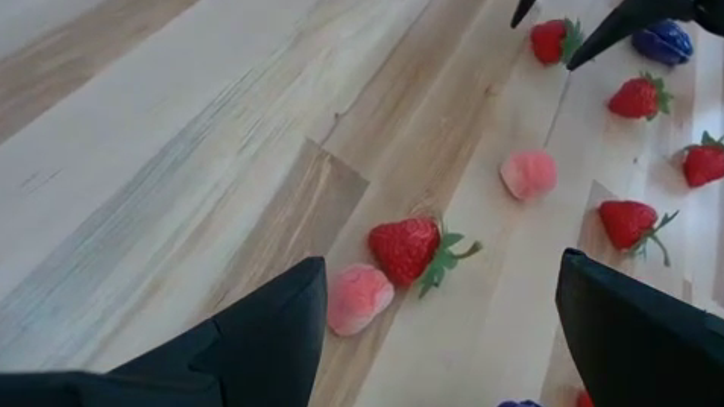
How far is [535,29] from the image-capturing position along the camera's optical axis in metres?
0.372

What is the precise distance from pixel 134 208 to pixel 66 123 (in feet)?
0.155

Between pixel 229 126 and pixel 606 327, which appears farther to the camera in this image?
pixel 229 126

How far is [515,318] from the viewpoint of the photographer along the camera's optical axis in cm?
26.2

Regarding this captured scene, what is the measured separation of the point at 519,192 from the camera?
0.292 meters

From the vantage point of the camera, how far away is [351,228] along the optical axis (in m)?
0.246

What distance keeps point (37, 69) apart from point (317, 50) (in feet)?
0.449

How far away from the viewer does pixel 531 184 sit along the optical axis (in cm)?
28.6

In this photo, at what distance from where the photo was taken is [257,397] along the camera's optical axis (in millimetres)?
70

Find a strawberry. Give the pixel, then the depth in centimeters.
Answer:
(412, 246), 22.7 centimeters

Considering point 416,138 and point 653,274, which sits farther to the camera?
point 653,274

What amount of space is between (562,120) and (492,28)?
3.47 inches

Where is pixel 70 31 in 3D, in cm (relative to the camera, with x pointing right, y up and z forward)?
(-13.4, 8.0, 23.2)

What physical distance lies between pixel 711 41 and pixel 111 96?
60.5cm

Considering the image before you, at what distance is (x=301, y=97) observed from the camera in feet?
0.876

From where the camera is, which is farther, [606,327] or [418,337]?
[418,337]

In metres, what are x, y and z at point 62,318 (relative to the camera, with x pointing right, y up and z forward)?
(-0.108, -0.041, 0.184)

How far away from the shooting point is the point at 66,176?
20.5cm
